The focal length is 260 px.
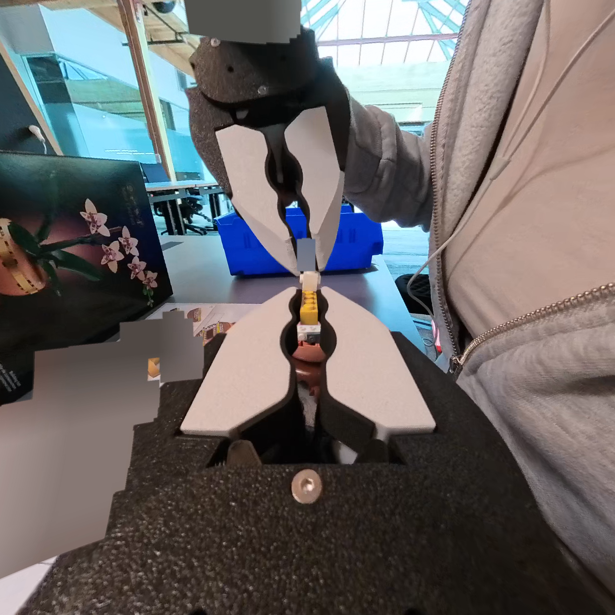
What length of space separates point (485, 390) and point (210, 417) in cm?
17.7

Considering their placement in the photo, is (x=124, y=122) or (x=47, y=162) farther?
(x=124, y=122)

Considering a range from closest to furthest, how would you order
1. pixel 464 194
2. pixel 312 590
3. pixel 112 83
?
pixel 312 590 < pixel 464 194 < pixel 112 83

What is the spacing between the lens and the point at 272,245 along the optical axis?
14.2cm

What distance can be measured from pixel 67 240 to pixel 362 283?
39.0 cm

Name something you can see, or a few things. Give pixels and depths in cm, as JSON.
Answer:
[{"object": "counter", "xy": [199, 282], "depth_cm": 47.1}, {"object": "yellow strip", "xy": [308, 307], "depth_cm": 11.8}]

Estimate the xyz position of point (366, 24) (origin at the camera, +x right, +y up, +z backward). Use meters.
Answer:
(1.061, 5.047, -4.607)

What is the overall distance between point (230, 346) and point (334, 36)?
6.95m

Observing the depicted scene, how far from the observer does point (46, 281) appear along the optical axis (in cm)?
23.9

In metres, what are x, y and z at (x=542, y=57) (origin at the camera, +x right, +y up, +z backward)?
(0.134, 0.143, -0.147)

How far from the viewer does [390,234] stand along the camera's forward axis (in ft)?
12.90

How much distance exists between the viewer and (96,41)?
3867mm

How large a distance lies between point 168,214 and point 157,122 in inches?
71.12

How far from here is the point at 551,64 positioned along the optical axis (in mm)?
142

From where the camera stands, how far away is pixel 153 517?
0.05 meters

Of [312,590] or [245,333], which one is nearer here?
[312,590]

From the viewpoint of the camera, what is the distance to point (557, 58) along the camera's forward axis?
0.452 feet

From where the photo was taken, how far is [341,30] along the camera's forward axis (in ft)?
15.43
